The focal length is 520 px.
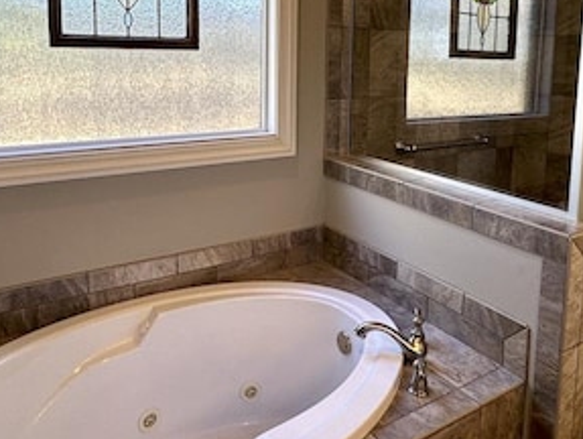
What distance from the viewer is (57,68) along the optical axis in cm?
172

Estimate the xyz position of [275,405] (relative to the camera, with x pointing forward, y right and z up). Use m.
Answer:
(2.09, -0.05, -0.64)

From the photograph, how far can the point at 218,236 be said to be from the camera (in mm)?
2153

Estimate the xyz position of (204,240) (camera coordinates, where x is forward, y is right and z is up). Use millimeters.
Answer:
(2123, -336, -60)

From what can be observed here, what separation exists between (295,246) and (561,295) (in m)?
1.15

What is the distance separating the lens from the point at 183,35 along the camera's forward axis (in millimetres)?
1876

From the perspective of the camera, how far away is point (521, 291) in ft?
5.11

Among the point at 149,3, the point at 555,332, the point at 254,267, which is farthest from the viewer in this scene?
the point at 254,267

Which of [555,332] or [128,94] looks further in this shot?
[128,94]

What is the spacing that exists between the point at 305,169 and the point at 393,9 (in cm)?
80

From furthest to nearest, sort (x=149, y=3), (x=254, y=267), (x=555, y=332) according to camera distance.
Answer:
(x=254, y=267) → (x=149, y=3) → (x=555, y=332)

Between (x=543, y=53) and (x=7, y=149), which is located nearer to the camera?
(x=7, y=149)

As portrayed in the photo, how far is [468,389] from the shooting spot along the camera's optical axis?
5.10 ft

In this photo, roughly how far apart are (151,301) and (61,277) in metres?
0.31

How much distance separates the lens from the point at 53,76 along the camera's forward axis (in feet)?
5.65

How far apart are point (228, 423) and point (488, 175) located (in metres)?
1.32

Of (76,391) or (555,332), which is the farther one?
(76,391)

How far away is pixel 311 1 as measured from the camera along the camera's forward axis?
6.69ft

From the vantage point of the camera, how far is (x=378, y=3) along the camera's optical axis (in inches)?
84.4

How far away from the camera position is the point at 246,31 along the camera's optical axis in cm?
200

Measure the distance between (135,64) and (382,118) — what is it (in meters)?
1.11

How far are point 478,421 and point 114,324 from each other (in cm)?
115

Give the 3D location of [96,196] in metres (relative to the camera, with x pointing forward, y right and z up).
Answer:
(1.87, -0.67, 0.10)
